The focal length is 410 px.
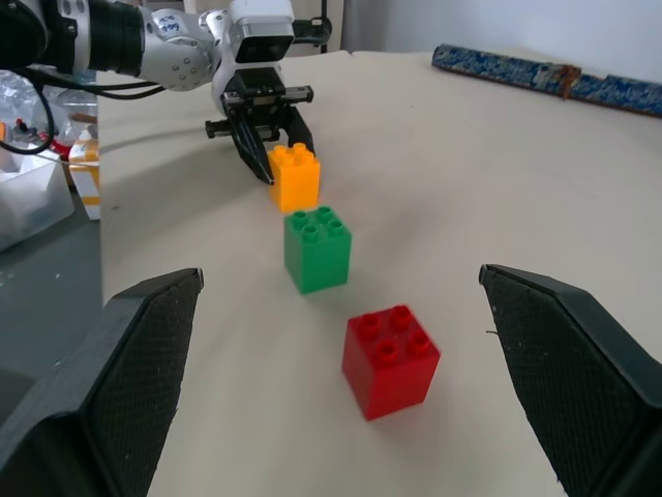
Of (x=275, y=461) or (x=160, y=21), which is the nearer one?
(x=275, y=461)

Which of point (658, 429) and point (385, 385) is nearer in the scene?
point (658, 429)

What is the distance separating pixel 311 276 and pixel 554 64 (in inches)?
23.32

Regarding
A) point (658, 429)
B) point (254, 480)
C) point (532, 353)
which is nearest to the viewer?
point (658, 429)

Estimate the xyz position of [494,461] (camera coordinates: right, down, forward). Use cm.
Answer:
(7.2, 9.2, 17.2)

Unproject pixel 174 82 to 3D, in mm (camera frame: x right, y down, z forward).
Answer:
(-141, -152, 379)

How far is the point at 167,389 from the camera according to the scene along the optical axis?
78 millimetres

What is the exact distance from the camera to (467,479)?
16.6cm

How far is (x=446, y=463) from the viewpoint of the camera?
17.1 cm

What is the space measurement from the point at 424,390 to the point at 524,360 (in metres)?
0.113

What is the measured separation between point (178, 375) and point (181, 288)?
0.061 feet

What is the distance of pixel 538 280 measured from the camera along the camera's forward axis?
8.4 cm

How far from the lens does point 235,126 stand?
1.123 ft

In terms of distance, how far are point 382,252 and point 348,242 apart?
2.08 inches

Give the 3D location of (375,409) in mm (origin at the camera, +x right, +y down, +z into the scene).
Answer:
(23, 73, 181)

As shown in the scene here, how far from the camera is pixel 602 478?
63 mm

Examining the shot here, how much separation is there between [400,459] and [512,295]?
116mm

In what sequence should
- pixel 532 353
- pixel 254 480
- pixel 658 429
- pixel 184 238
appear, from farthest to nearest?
pixel 184 238
pixel 254 480
pixel 532 353
pixel 658 429

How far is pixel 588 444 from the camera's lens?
6.5cm

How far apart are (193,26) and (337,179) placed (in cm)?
18.8

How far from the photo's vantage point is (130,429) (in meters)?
0.064

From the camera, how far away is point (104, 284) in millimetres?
243
